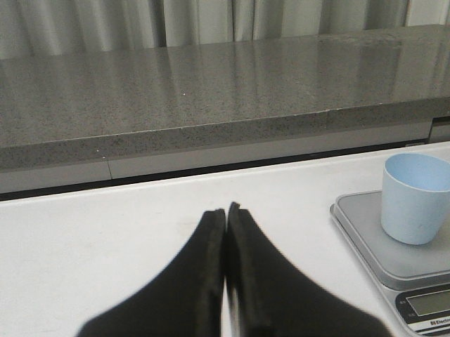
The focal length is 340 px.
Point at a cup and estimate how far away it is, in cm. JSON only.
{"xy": [417, 197], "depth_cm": 34.7}
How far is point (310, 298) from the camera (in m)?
0.066
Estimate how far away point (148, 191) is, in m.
0.563
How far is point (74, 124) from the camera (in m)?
0.578
